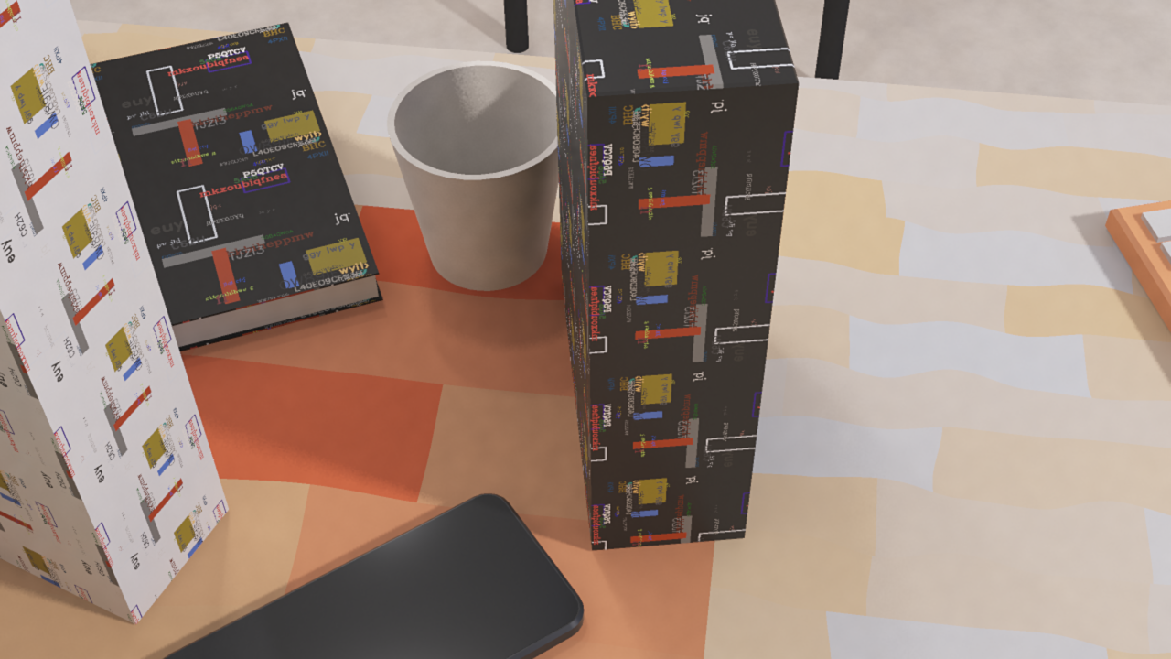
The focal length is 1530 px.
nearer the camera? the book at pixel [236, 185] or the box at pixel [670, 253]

the box

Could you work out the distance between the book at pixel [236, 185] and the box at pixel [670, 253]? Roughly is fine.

30 centimetres

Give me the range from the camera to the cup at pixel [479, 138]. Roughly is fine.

68 centimetres

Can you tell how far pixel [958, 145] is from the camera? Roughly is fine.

73 centimetres

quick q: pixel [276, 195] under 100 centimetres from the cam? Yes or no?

yes

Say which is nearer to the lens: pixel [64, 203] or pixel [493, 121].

pixel [64, 203]

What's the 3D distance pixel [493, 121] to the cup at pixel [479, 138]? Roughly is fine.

1 centimetre

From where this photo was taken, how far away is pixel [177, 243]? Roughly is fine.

67 centimetres

